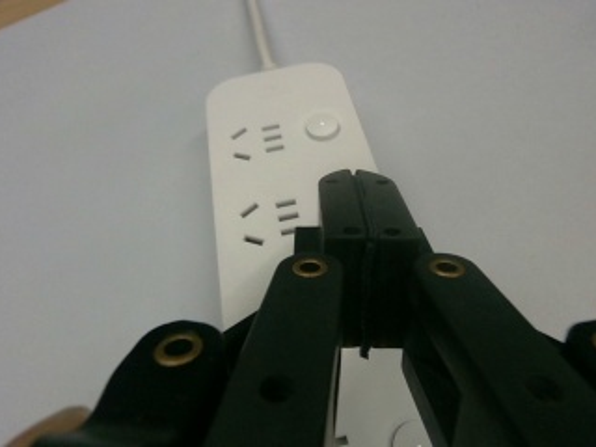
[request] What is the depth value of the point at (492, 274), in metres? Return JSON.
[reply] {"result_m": 0.164}
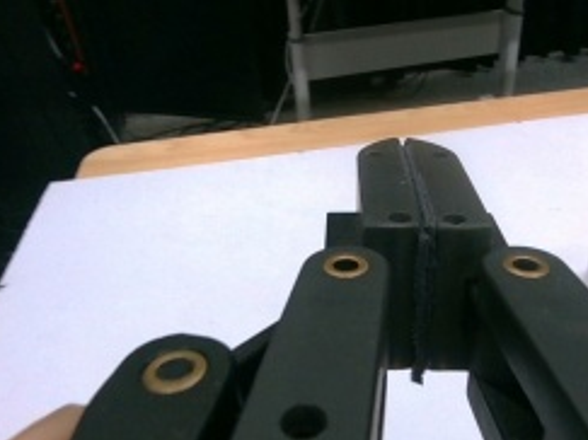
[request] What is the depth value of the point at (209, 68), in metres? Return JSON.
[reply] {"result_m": 1.968}
